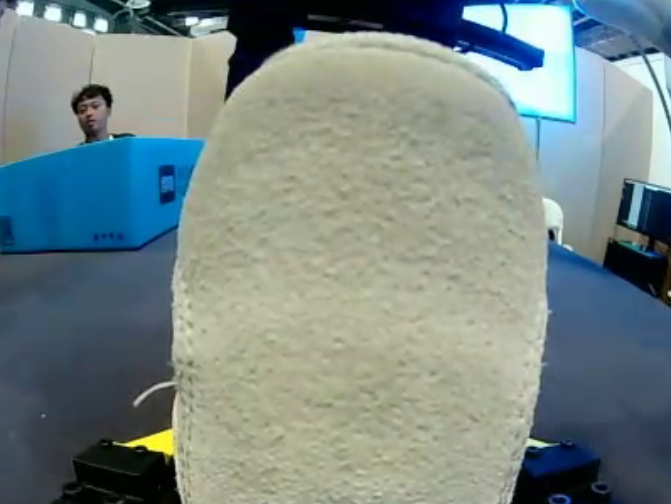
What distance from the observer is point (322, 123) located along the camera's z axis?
0.047 meters

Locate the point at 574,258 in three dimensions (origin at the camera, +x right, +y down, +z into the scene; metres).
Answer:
(0.353, 0.000, 0.445)

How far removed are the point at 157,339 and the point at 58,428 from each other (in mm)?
94

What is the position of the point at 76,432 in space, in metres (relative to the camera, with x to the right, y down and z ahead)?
(-0.118, 0.077, 0.113)

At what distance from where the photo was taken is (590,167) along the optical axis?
1.973m

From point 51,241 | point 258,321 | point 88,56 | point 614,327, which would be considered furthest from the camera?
point 88,56

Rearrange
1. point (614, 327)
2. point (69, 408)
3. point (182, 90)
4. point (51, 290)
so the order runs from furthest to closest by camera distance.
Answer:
point (182, 90) → point (51, 290) → point (614, 327) → point (69, 408)

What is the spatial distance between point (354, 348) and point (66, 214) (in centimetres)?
49.7

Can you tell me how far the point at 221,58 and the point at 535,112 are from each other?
84.72 inches

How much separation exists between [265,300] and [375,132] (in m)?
0.027

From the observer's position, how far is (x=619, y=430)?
121mm

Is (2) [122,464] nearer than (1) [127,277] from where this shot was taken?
Yes

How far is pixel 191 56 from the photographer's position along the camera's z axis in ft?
7.713

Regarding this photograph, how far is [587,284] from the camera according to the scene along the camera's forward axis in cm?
34.2

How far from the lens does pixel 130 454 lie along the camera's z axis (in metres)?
0.062

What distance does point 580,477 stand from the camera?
0.055 m

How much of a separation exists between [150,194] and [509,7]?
1961 mm

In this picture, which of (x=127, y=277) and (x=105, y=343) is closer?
(x=105, y=343)

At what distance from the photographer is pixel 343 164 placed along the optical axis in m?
0.047

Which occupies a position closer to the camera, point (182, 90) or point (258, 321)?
point (258, 321)

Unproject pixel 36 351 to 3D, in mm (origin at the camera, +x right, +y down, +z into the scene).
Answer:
(-198, 58, 167)

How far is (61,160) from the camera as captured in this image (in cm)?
35.6

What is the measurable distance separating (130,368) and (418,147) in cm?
19.1
